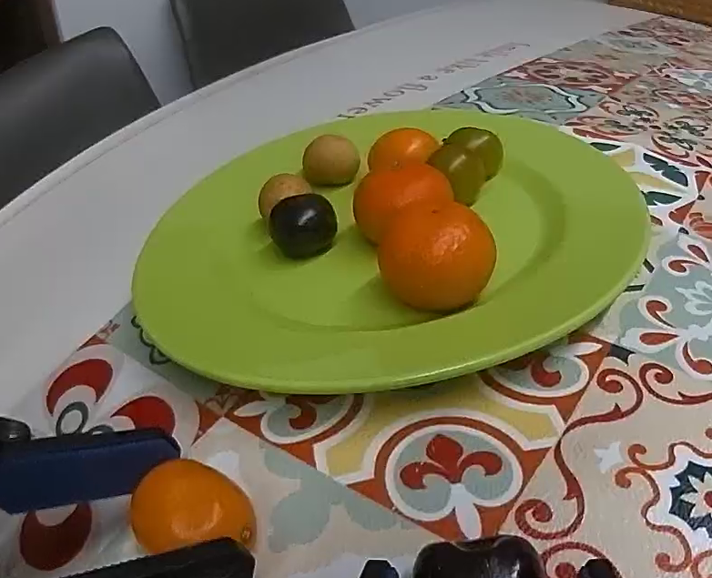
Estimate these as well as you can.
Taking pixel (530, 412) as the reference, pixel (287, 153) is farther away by 14.9cm.
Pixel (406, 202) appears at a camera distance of 21.5cm.
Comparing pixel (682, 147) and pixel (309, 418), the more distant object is pixel (682, 147).
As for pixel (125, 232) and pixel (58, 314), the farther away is pixel (125, 232).
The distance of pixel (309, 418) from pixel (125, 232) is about 20.6cm.
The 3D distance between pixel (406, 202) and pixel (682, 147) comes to 20.5cm.
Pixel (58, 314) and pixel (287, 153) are 14.7cm apart.
